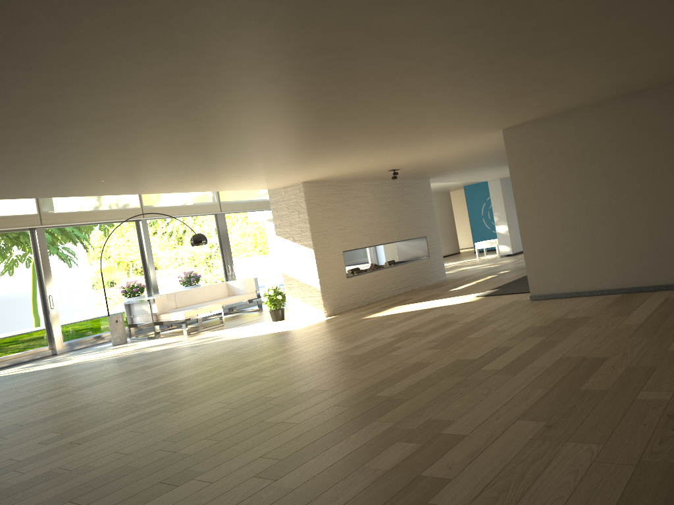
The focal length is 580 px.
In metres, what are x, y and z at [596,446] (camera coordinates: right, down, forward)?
(1.04, 0.81, 2.33)

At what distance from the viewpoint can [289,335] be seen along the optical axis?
7.11 meters

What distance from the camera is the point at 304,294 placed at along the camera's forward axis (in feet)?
27.7

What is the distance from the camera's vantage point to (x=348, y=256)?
15939 millimetres

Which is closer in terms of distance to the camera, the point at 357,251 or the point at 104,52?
the point at 104,52

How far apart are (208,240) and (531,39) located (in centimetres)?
950

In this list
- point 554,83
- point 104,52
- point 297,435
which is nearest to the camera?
point 104,52

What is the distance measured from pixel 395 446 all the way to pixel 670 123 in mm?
4562

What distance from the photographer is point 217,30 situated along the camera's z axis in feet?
8.10

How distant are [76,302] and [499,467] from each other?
8.99 metres

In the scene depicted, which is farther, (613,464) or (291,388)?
(291,388)

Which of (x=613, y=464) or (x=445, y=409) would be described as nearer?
(x=613, y=464)

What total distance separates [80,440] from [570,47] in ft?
13.2

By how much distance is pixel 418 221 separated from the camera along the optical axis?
1067cm

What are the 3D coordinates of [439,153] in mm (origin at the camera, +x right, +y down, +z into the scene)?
(1354, -1211, 7719)

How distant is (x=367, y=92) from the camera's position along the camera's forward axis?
12.9 feet

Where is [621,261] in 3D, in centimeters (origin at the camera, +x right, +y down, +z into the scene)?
(289, 17, 594)

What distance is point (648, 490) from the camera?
6.30 ft

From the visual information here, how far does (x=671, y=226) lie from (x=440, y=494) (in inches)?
182

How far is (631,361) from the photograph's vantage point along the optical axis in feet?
11.4

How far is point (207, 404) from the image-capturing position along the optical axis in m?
4.22

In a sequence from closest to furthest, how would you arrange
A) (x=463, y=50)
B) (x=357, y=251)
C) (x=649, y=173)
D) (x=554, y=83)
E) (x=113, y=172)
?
(x=463, y=50) → (x=554, y=83) → (x=113, y=172) → (x=649, y=173) → (x=357, y=251)

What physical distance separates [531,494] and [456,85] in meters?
2.93
